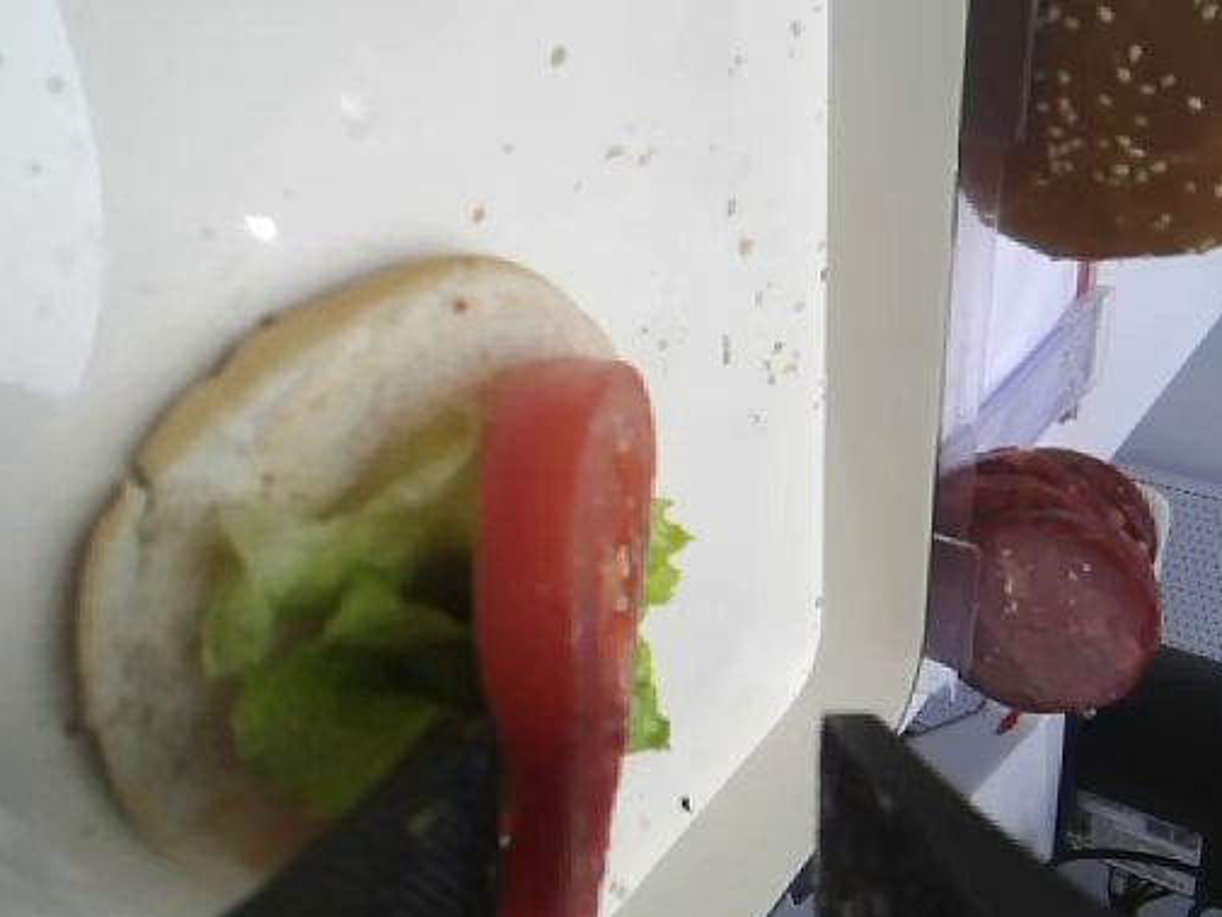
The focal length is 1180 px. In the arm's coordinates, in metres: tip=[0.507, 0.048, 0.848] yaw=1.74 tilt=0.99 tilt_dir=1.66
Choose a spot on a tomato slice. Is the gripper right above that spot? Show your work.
Tomato slice: at (565, 630)
Where the gripper would land: (599, 771)
Offset right in the image ≈ -0.003 m
Offset up in the image ≈ 0.019 m
Image right, in the arm's axes = (cos(yaw), sin(yaw)) = (cos(1.74), sin(1.74)) = (-0.168, 0.986)
Image up, in the arm's axes = (-sin(yaw), cos(yaw)) = (-0.986, -0.168)
Move = offset right × image right + offset up × image up = -0.003 × (-0.168, 0.986) + 0.019 × (-0.986, -0.168) = (-0.018, -0.006) m
Target = tip + move = (0.507, 0.048) + (-0.018, -0.006) = (0.489, 0.042) m
Length of the move = √((-0.018)² + (-0.006)²) = 0.019 m
Lined up (within 0.02 m)? 0.019 < 0.02, so yes
